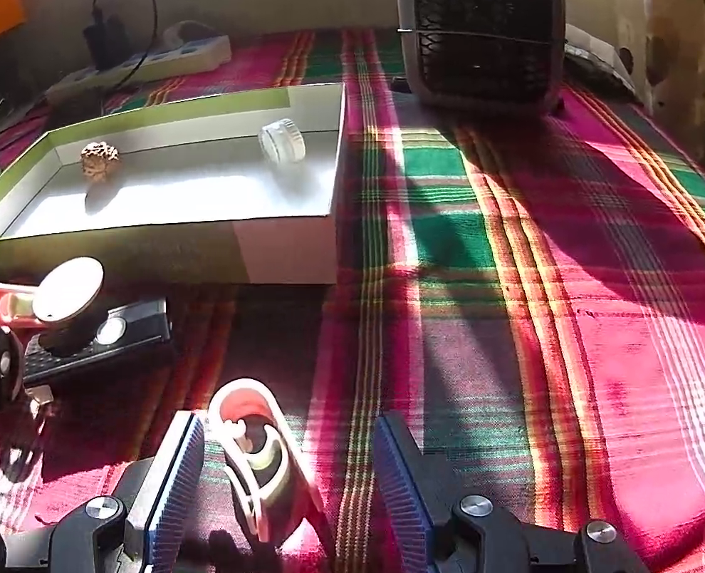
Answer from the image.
[request] Who's closer to the camera, the black remote at [101, 340] or the spot at pixel [124, 276]? Tell me briefly.
[reply] Looks like the black remote at [101, 340].
[request] Depth check: is the spot at pixel [149, 152] in front of the small fan heater at [479, 26] from the camera's point of view?
[reply] No.
[request] What's the depth of the spot at pixel [182, 353] in this frame? Tell me briefly.
[reply] 6.5 inches, roughly.
[request] Could you estimate how far the spot at pixel [61, 207] is from the camera? Tell me briefly.
[reply] Roughly 9.9 inches.
[request] distance camera the spot at pixel [172, 65]
Tell me briefly.
[reply] The depth is 16.7 inches.
[request] I'm trying to tell which is farther from the camera, the spot at pixel [630, 167] or the spot at pixel [641, 410]. Tell me briefly.
[reply] I'd go with the spot at pixel [630, 167].
